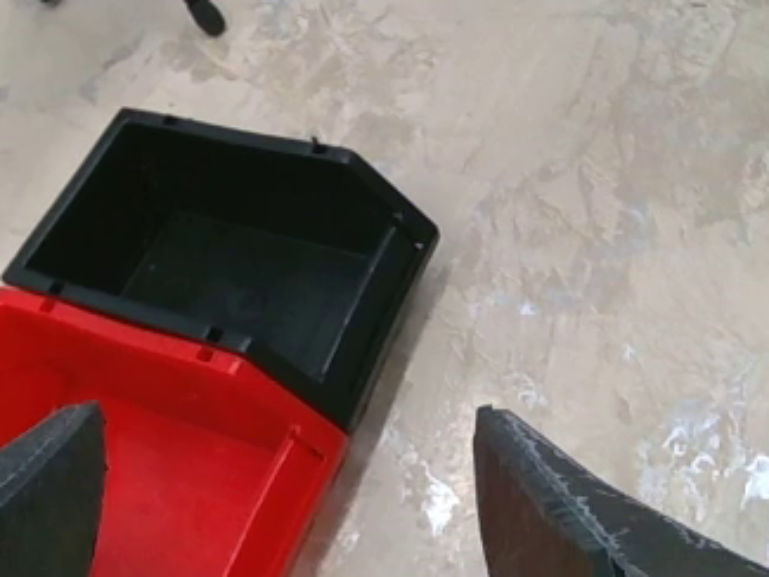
[request] If the gripper were to line up with the black bin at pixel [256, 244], would it shift left or right? Tell me briefly.
[reply] Pretty sure it's left.
[request] please estimate depth for the black bin
Tell me briefly.
[reply] The camera is 528 mm from the black bin.
